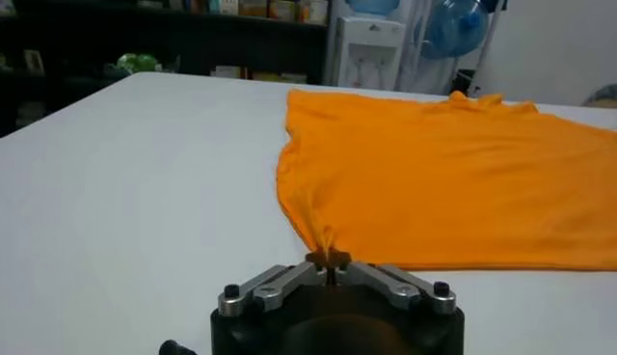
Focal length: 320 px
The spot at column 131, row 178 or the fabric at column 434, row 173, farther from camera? fabric at column 434, row 173
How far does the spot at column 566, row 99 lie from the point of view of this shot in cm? 200.7
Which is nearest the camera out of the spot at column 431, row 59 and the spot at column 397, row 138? spot at column 397, row 138
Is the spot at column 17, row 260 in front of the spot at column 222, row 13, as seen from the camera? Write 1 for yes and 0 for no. 1
